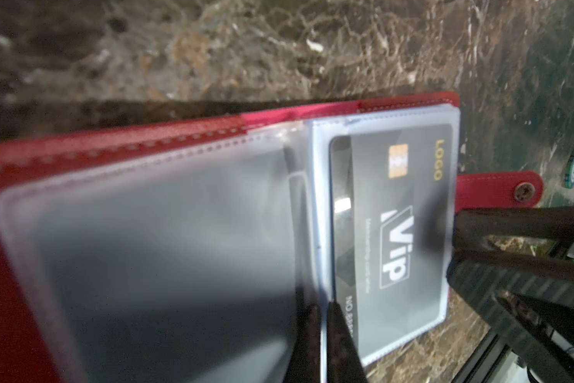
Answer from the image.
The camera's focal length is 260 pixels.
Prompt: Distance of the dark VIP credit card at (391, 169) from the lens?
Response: 9.2 centimetres

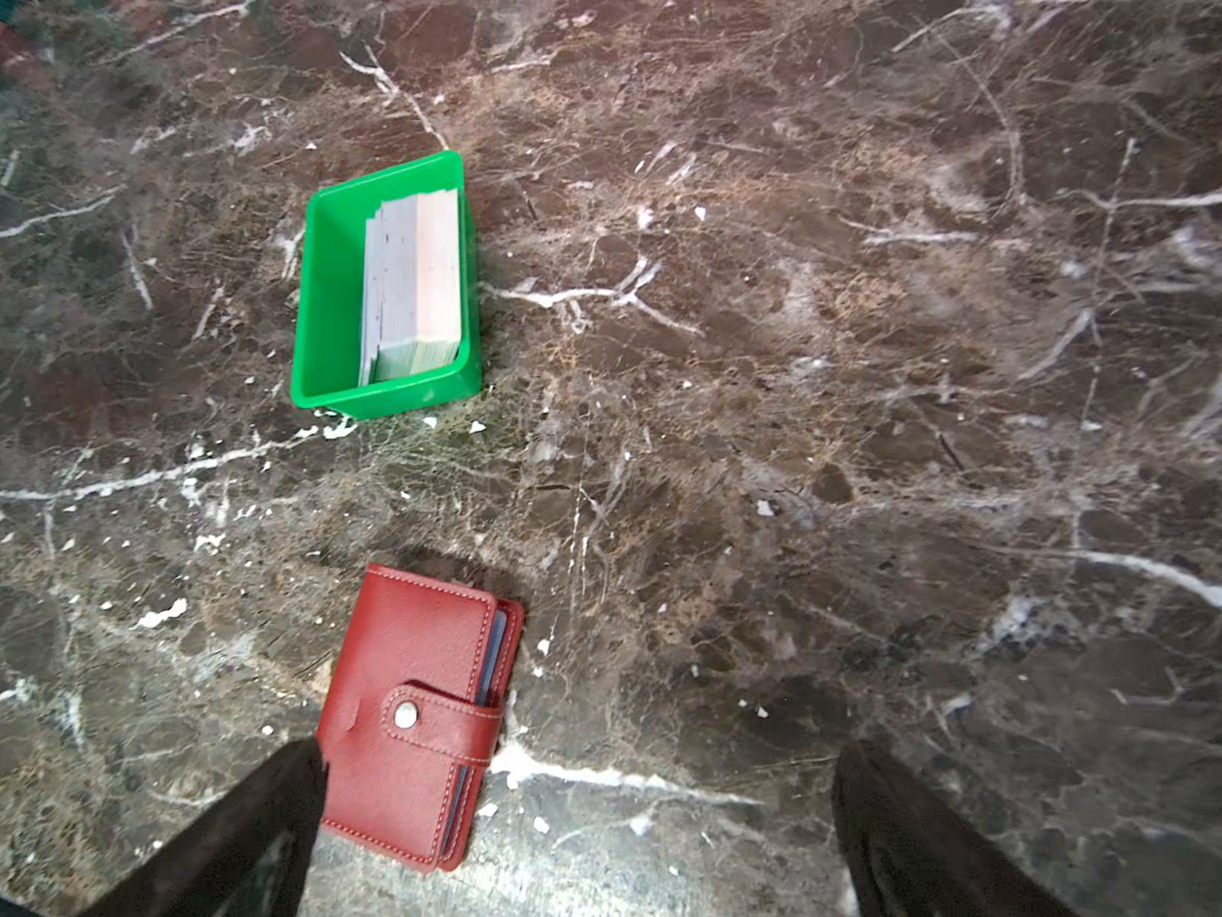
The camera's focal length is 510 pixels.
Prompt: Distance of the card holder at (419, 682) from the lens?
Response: 22.3 centimetres

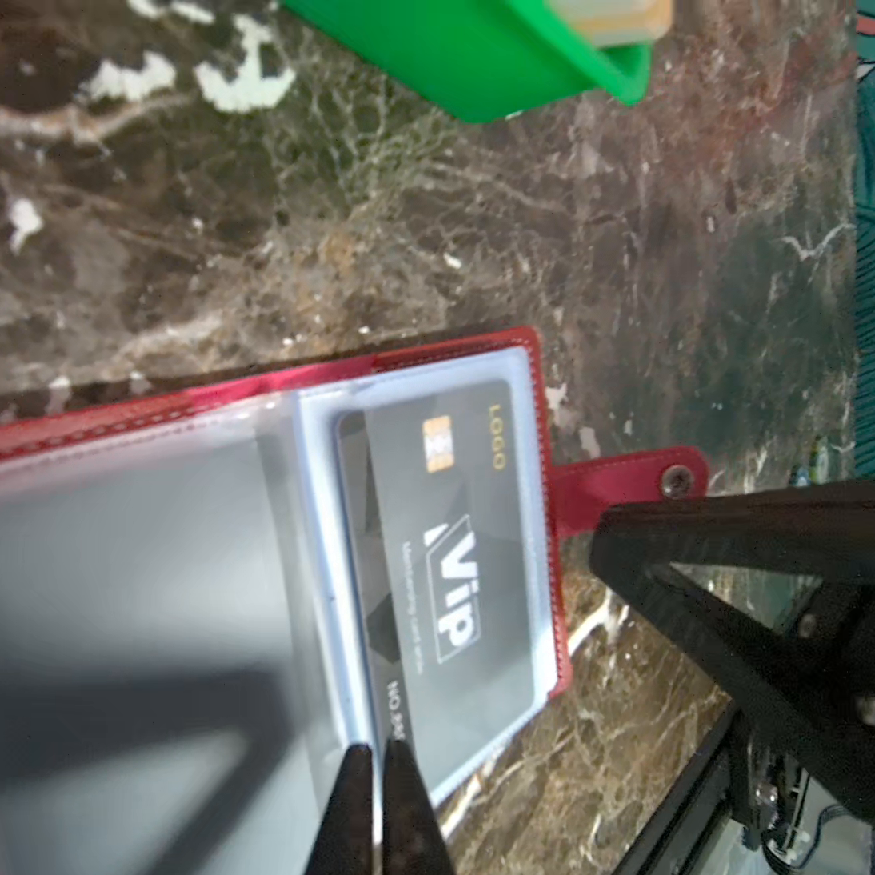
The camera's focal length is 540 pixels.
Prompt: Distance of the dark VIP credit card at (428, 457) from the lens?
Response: 12.1 centimetres

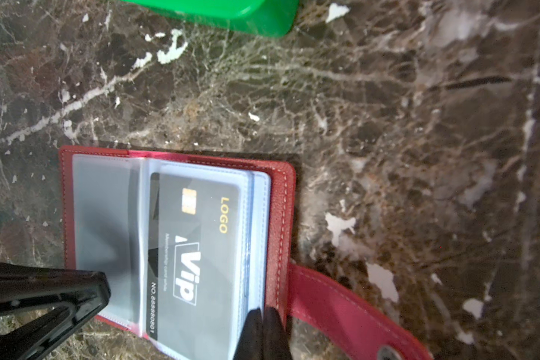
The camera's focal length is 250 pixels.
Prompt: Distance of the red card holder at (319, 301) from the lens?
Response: 10.1 centimetres

